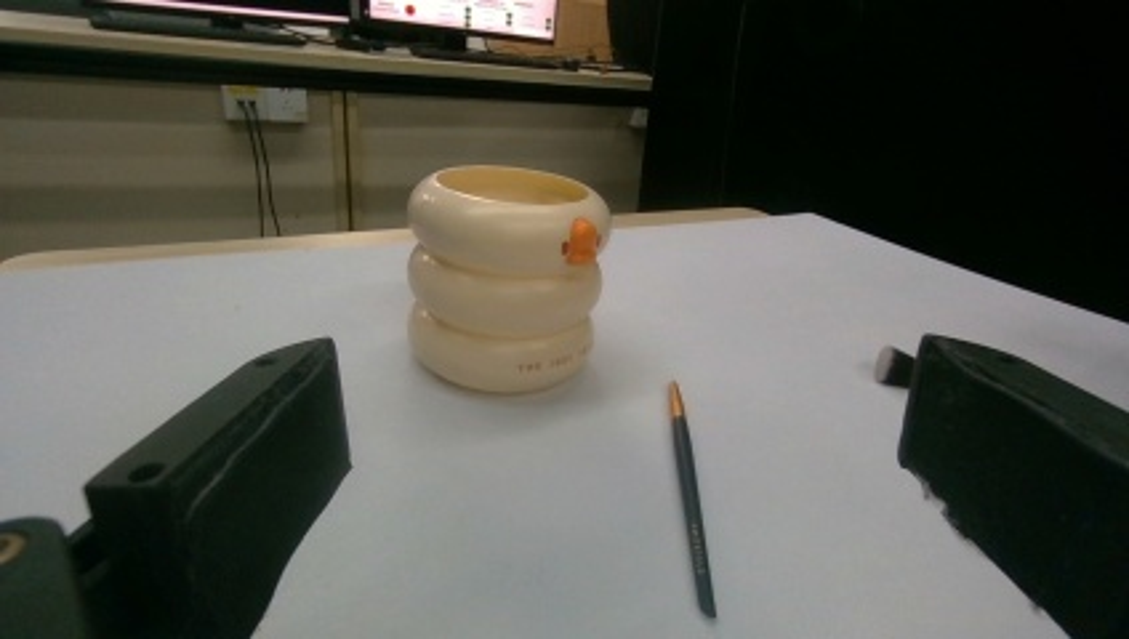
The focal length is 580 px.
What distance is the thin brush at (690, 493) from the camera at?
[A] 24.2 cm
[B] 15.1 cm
A
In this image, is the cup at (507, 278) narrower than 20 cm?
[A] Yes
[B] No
A
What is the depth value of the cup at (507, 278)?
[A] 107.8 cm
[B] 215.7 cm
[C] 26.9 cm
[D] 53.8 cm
C
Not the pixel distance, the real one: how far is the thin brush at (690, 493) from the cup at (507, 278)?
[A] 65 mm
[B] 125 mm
B
